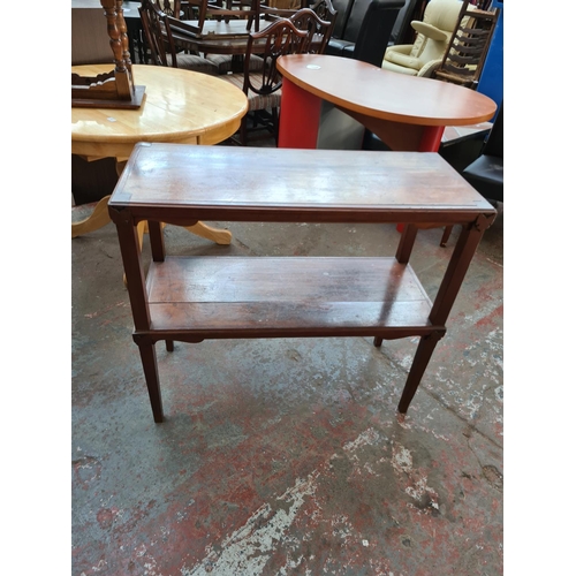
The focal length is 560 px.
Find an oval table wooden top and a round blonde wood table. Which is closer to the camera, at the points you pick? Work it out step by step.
Oval table wooden top: at (385, 91), depth ≈ 302.2 cm
Round blonde wood table: at (157, 123), depth ≈ 211.4 cm
Compare the depths: 211.4 < 302.2
Answer: round blonde wood table
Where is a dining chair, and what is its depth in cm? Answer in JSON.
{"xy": [266, 76], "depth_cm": 385.9}
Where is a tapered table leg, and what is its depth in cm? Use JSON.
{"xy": [152, 379], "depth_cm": 186.8}
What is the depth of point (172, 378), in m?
2.17
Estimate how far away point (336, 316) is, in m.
1.86
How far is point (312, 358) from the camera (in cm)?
231.7
